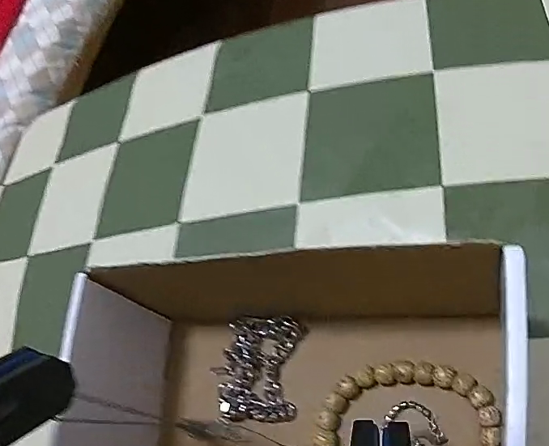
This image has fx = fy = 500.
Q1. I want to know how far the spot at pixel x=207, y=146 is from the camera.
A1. 0.320 m.

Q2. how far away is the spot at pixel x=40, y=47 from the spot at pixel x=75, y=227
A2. 0.343 m.

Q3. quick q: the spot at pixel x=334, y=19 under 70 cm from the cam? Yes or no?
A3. Yes.

